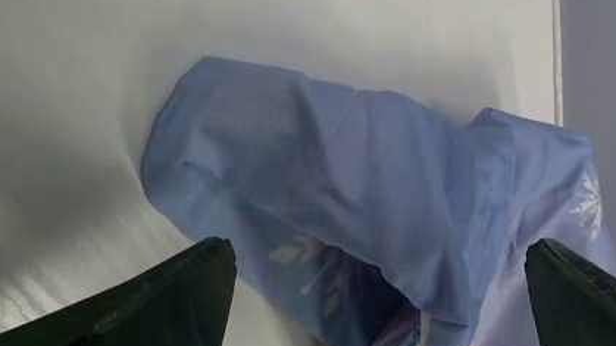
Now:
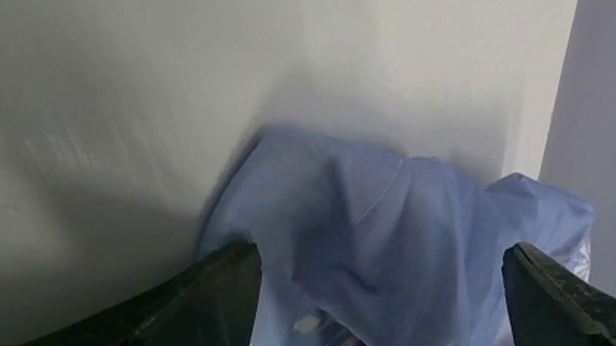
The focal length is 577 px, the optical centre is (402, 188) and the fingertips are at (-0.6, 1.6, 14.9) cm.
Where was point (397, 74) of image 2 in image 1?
[336, 12]
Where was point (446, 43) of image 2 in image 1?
out of view
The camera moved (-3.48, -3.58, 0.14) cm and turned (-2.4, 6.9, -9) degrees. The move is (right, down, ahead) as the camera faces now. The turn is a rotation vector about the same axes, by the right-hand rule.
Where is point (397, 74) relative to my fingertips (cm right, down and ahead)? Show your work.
In image 1: (336, 12)
Lens distortion: small
Corrected for the turn = (336, 12) rotated by (2.4, -6.9, 9) degrees = (295, -32)
Shift in y = -32 − 74 = -106 px
Pixels from centre = -32 − 188 = -220 px
Depth = (focal length × move down − pixels from centre × move ahead) / shift = (577 × (-3.58) − (-220) × 0.14) / (-106) = (-2065.66 − (-30.8)) / (-106) = -2034.86 / (-106) = 19.2 cm
Right of the camera = (x − centre x) × depth / focal length = (397 − 402) × 19.2 / 577 = -0.2 cm
Down from the camera = (y − centre y) × depth / focal length = (74 − 188) × 19.2 / 577 = -3.8 cm
From the fingertips = (right, down, depth) − fingertips = (-0.2, -3.8, 19.2) − (-0.6, 1.6, 14.9) = (0.4, -5.4, 4.3) cm
Between the fingers? no
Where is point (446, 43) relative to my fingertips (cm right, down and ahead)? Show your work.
In image 1: out of view, so can't triangulate
Estimated depth ≈ 21.1 cm
Right of the camera = (x − centre x) × depth / focal length = (446 − 402) × 21.1 / 577 = 1.6 cm
Down from the camera = (y − centre y) × depth / focal length = (43 − 188) × 21.1 / 577 = -5.3 cm
From the fingertips = (right, down, depth) − fingertips = (1.6, -5.3, 21.1) − (-0.6, 1.6, 14.9) = (2.2, -6.9, 6.2) cm
Between the fingers? no
